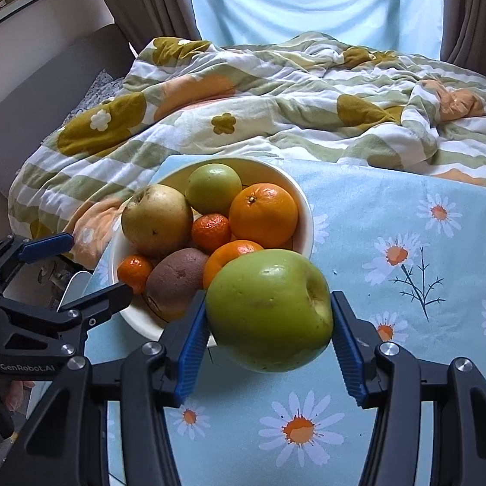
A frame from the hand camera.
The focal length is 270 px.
The width across the large green apple at 268,309 works out to 48 mm.
The depth of the cream ceramic bowl at 251,170 is 270 mm.
